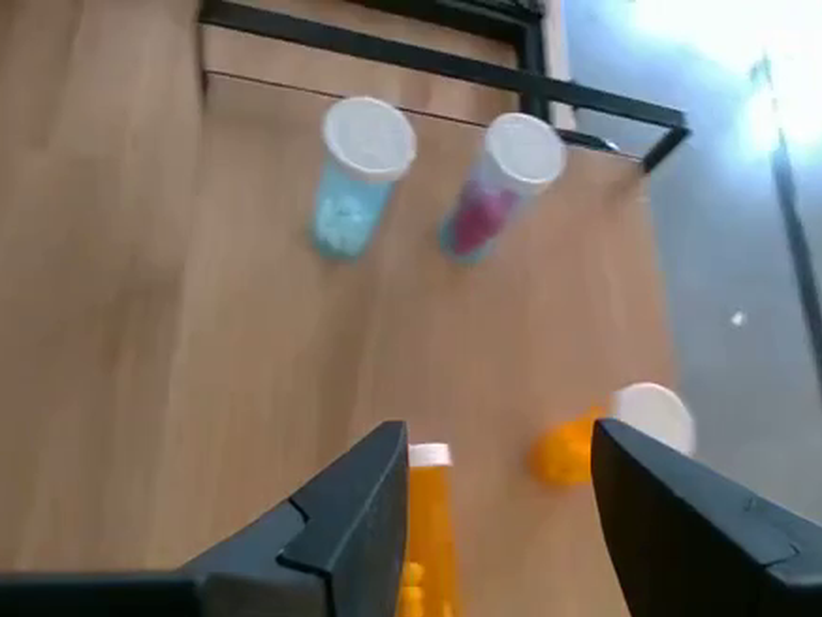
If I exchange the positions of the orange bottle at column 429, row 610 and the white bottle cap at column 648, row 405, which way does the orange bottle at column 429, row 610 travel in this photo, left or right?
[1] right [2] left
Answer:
[1]
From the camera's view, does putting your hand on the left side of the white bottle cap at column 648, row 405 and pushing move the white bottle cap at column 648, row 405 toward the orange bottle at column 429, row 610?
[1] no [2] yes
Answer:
[1]
